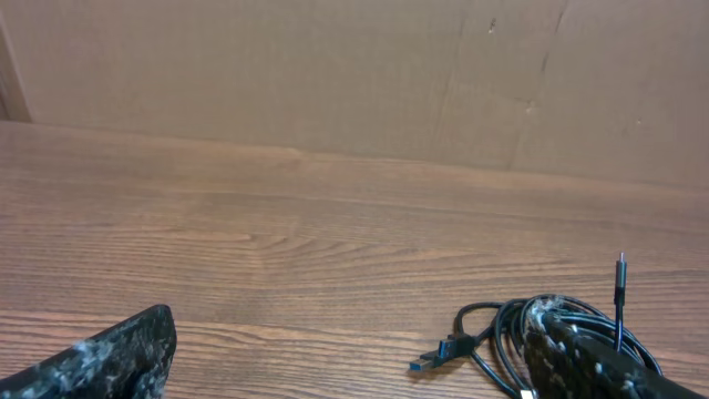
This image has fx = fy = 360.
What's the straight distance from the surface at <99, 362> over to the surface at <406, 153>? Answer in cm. 58.7 centimetres.
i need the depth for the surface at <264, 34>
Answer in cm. 52.8 centimetres.
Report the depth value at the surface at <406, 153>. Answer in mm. 628 millimetres.
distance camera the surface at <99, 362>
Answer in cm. 6.8 centimetres.
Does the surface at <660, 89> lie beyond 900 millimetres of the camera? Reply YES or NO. NO.
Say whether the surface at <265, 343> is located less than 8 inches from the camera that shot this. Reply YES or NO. NO.
